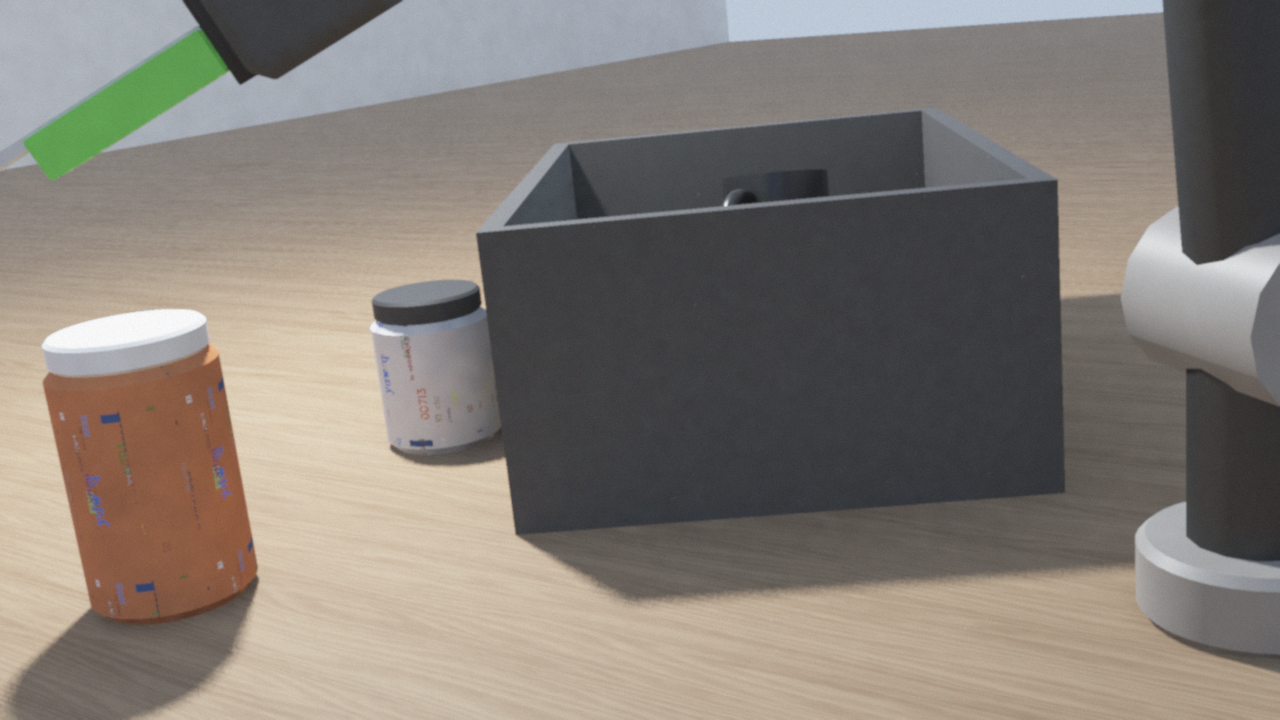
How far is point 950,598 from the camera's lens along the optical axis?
65.6cm

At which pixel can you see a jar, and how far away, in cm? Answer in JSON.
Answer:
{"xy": [435, 366], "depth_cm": 91.9}

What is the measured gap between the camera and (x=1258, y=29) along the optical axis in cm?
52.3

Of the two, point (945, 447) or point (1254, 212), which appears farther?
point (945, 447)

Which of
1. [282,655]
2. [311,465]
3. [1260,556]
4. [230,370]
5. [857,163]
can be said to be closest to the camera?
[1260,556]

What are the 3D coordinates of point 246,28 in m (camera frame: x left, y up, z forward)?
(0.108, 0.091, 0.392)

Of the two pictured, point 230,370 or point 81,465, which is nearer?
point 81,465

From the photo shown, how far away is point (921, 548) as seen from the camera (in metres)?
0.71

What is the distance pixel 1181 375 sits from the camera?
37.21 inches

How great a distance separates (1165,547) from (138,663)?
0.47 m

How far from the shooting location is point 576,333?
2.478 ft

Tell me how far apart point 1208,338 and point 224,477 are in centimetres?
47.0

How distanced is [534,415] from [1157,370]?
451 mm

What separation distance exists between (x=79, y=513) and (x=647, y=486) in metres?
0.29

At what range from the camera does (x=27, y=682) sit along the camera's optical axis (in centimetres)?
66.8

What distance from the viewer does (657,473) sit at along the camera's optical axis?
2.539ft

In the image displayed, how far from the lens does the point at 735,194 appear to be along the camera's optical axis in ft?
3.00

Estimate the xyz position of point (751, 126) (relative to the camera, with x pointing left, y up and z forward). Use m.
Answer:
(-0.087, 0.182, 1.107)
